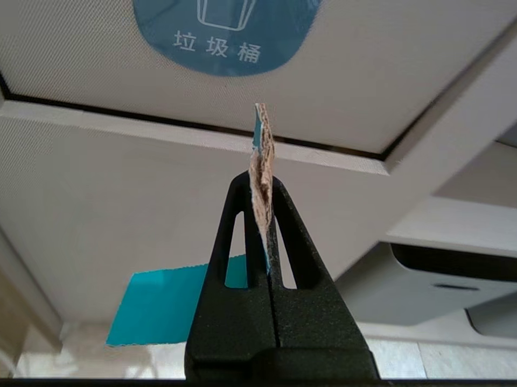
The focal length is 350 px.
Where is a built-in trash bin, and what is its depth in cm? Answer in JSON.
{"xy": [408, 284], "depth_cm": 53.7}
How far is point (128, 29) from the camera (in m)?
0.183
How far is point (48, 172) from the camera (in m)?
0.265
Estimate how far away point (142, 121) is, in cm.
23.8
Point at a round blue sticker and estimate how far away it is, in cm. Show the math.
Position in the image: (231, 38)
Edges: (144, 38), (305, 38)
Size in pixels = 305 - 144 = 161 px
Real size ~ 8.6 cm
Depth = focal length * real size / size in pixels = 350 * 8.6 / 161 = 18.7 cm
